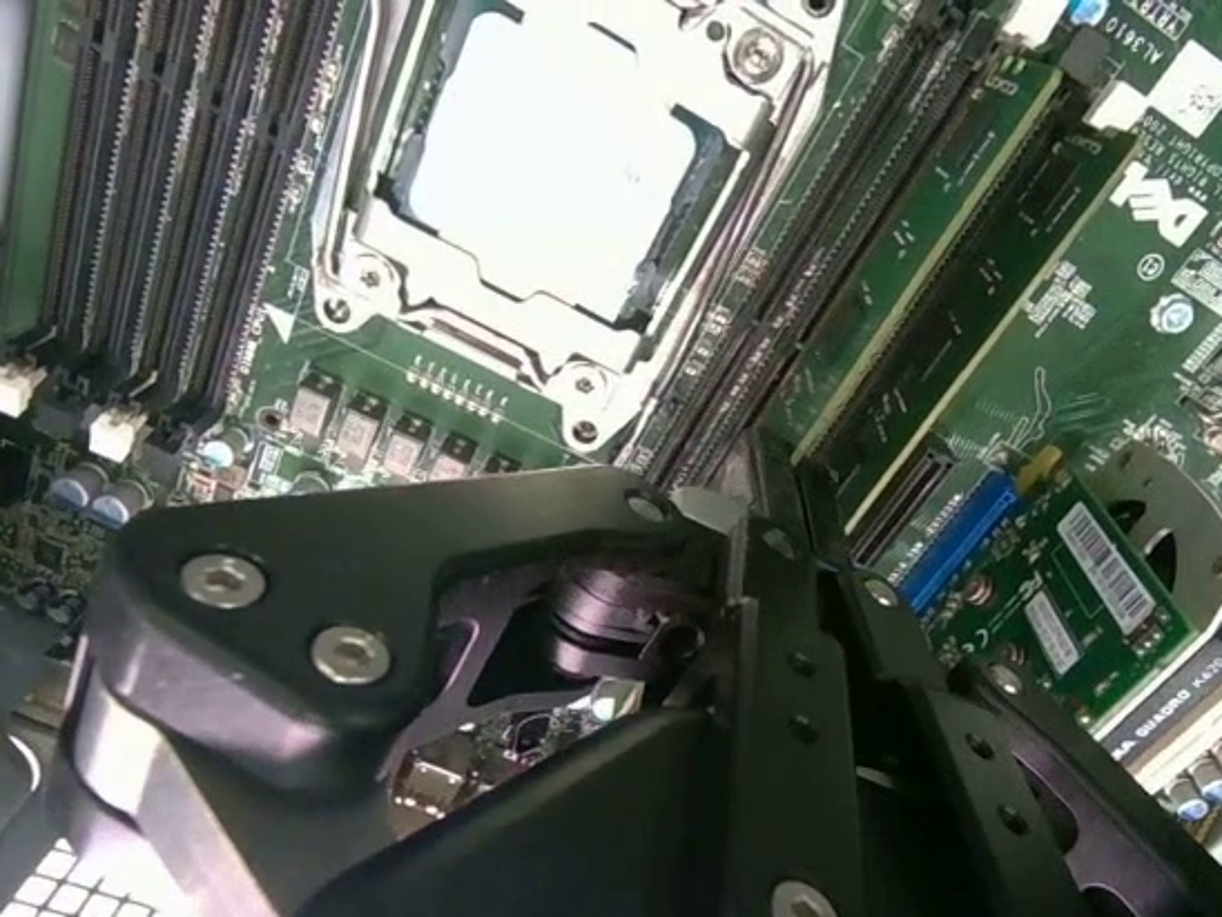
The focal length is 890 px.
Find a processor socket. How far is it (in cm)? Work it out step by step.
Location: (576, 168)
Endpoints: (392, 71), (744, 245)
Span in the image = √((744 - 392)² + (245 - 71)²) = 393 px
Physical span ≈ 6.9 cm
Distance from the camera = focal length × physical span / span in the image = 890 × 6.9 / 393 = 15.6 cm
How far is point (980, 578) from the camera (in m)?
0.19
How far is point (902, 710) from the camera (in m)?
0.10
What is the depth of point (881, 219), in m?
0.17
